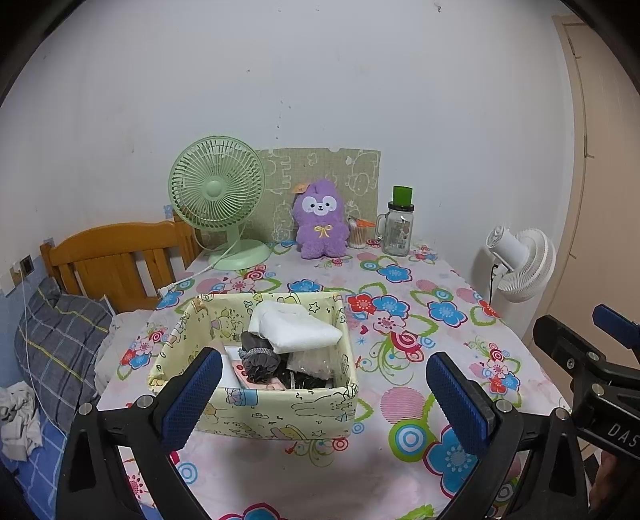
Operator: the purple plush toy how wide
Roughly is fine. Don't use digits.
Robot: Twelve centimetres.
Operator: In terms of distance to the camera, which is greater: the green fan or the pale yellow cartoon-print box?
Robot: The green fan.
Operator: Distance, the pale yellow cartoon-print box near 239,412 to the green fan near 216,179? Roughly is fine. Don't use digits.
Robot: Forty-three centimetres.
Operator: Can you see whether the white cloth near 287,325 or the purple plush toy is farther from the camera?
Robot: The purple plush toy.
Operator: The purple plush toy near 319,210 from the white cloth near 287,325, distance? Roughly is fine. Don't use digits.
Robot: Forty-five centimetres.
